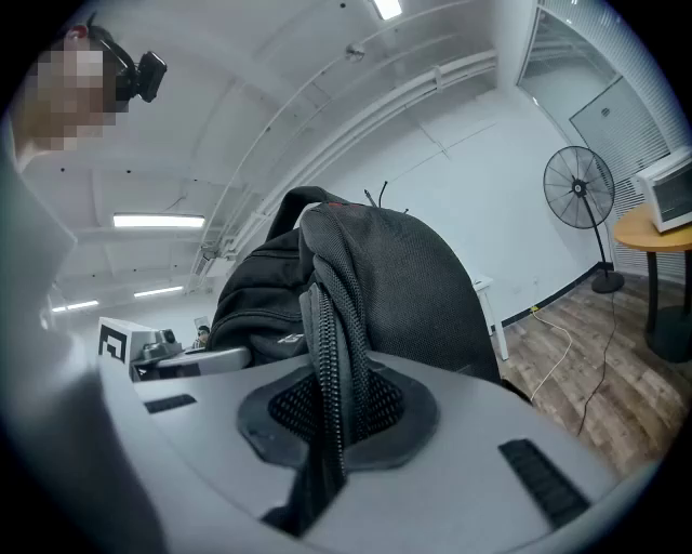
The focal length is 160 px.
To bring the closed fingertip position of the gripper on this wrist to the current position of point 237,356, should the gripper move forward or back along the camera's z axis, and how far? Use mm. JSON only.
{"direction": "forward", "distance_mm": 36}

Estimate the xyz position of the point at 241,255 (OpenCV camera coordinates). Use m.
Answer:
(-2.428, -0.418, 3.393)

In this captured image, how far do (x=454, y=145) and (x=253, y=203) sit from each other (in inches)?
128.98

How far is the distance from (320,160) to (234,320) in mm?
2128

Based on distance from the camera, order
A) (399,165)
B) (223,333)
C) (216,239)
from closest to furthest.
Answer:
(223,333) < (399,165) < (216,239)

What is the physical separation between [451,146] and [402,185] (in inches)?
29.90

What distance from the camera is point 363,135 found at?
1.548 metres

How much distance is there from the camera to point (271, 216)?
92.99 inches

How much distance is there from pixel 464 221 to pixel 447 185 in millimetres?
443

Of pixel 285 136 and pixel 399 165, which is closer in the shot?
pixel 399 165

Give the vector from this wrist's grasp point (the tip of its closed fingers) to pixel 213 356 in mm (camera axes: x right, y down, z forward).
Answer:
(-127, 30, 21)

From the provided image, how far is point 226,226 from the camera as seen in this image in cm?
257.0

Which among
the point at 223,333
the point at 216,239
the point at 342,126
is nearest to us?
the point at 223,333

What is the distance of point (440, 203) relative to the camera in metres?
1.598

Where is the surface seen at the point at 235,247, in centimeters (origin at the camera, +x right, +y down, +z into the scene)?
(-204.7, -49.1, 264.5)

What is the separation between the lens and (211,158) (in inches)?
64.28

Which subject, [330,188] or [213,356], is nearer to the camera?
[213,356]

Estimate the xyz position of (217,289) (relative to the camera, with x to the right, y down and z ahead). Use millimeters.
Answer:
(-3985, 480, 4286)

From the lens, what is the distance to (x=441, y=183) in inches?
61.01

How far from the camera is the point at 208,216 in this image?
8.079 ft

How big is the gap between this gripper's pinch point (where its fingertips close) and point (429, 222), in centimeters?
195.1

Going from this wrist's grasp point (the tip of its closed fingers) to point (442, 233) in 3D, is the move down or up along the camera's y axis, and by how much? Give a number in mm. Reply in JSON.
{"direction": "up", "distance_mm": 507}

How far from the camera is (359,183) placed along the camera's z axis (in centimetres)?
200.3

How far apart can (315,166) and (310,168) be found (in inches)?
2.43

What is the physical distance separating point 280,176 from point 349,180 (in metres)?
1.284

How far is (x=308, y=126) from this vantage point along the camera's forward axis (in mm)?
1925
